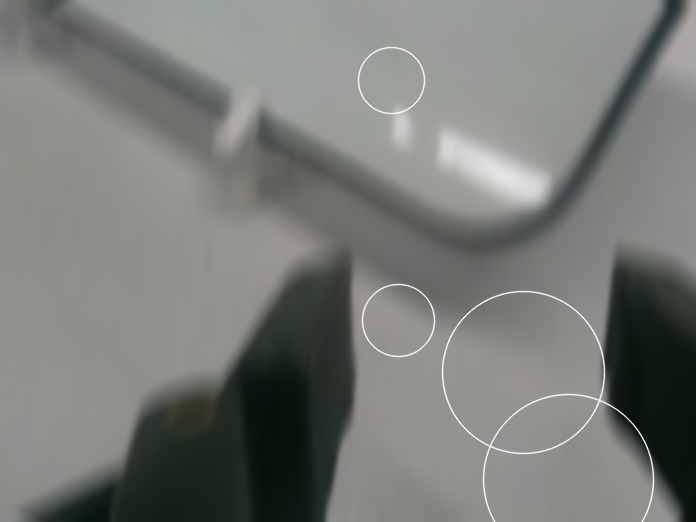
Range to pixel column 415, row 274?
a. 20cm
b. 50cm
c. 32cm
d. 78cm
a
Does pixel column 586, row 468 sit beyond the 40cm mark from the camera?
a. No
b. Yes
a
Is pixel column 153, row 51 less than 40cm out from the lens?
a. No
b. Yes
b
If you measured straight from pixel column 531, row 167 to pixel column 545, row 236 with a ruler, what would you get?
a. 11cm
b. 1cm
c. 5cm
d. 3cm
c
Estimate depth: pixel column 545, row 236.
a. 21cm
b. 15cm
a
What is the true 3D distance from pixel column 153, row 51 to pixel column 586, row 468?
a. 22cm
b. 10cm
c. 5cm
a
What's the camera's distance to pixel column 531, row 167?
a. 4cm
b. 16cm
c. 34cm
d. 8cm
b
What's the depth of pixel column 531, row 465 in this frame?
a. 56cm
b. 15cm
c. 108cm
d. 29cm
b
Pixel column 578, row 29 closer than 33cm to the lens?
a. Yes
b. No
a
